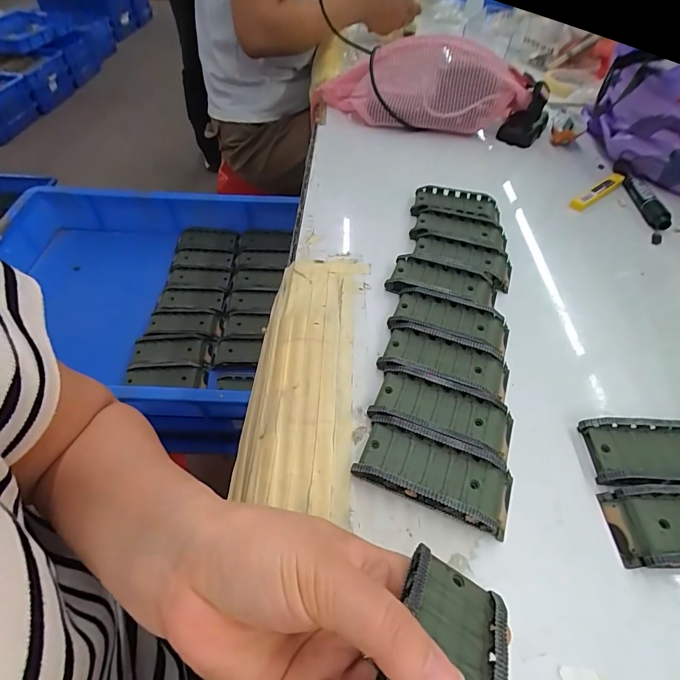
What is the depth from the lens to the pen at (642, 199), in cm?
48.6
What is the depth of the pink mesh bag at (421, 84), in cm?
57.8
